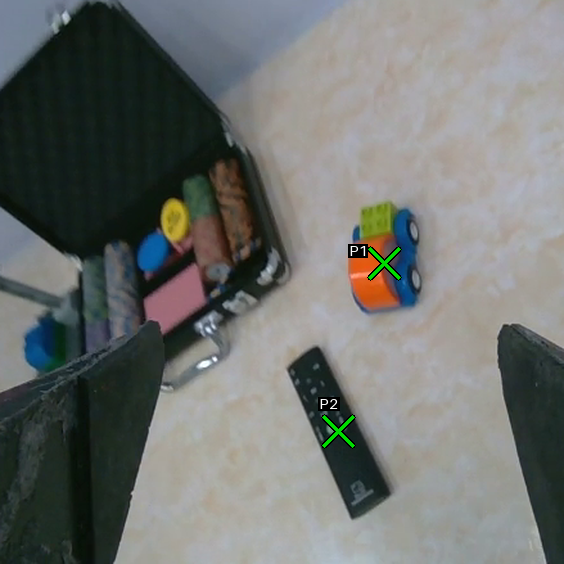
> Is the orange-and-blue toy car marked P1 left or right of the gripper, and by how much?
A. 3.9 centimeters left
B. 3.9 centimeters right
B. 3.9 centimeters right
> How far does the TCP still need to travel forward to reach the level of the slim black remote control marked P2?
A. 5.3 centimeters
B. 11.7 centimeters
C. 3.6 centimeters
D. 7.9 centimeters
B. 11.7 centimeters
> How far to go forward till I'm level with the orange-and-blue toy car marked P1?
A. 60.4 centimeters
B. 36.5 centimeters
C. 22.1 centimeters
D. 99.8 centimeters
C. 22.1 centimeters
